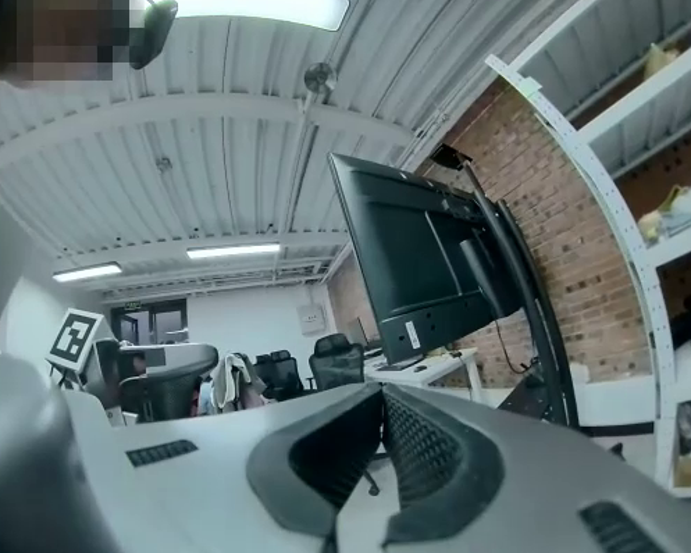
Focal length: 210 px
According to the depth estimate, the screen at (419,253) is 0.6 m from the camera.
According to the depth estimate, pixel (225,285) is 4.0 m from the camera.
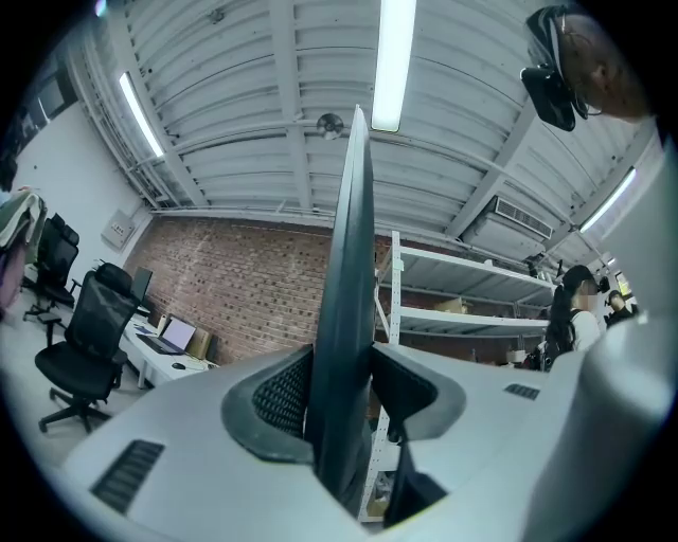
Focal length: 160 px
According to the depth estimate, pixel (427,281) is 1.4 m from the camera.
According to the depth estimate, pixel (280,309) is 1.5 m from the camera.
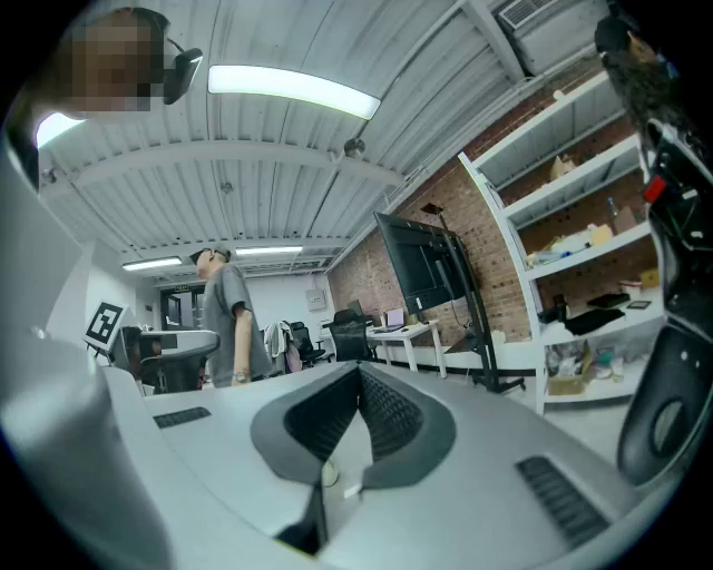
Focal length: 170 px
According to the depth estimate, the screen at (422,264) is 1.1 m from the camera.
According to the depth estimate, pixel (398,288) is 2.7 m from the camera.
